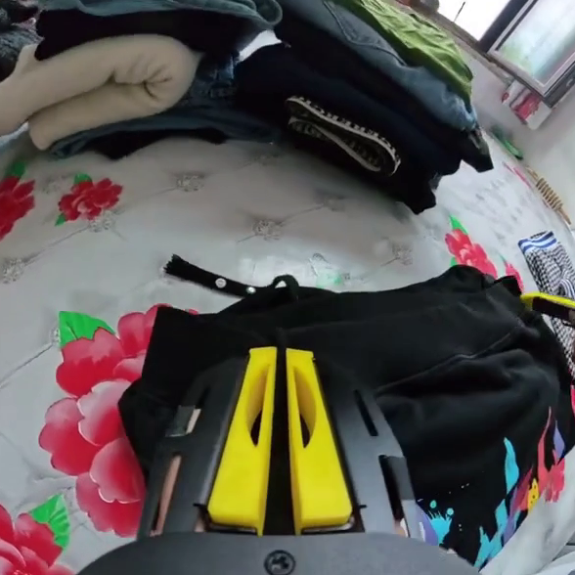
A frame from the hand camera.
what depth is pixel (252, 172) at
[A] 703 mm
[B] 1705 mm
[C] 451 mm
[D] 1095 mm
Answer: C
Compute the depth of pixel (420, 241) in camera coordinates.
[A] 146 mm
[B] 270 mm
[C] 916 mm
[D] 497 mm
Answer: D
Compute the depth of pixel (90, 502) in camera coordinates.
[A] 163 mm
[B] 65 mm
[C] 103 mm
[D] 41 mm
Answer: A
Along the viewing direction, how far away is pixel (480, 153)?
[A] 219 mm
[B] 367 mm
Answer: B
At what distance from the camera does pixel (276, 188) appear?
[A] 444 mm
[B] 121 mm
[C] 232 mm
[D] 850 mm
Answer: A
